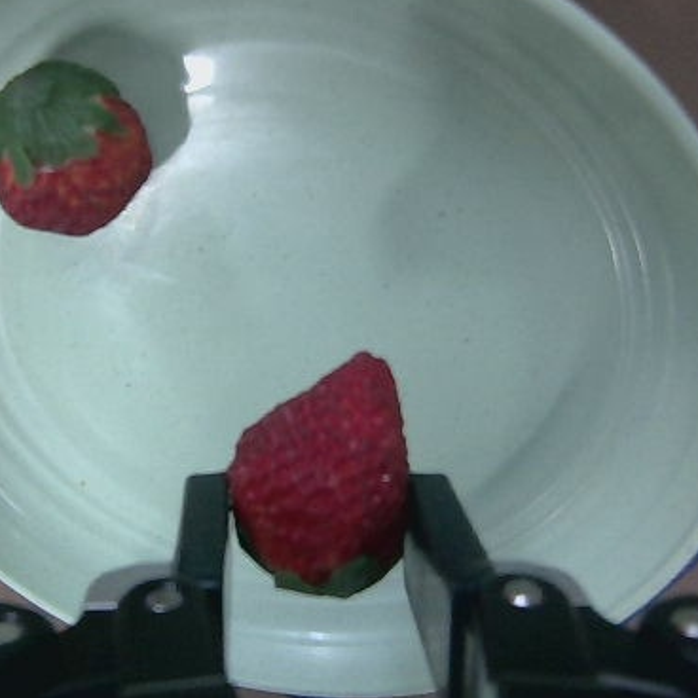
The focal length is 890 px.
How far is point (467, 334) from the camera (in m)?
0.189
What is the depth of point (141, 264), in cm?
19.8
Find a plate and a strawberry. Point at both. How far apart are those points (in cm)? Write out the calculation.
Plate: pixel (423, 169), depth ~ 17.1 cm
Strawberry: pixel (61, 141), depth ~ 15.9 cm
Gap in the image plane ~ 6.7 cm
Depth gap = 17.1 - 15.9 = 1.2 cm
Total distance = sqrt(gap in the image plane**2 + depth gap**2) = sqrt(6.7**2 + 1.2**2) = 6.8 cm
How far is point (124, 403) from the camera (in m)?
0.221
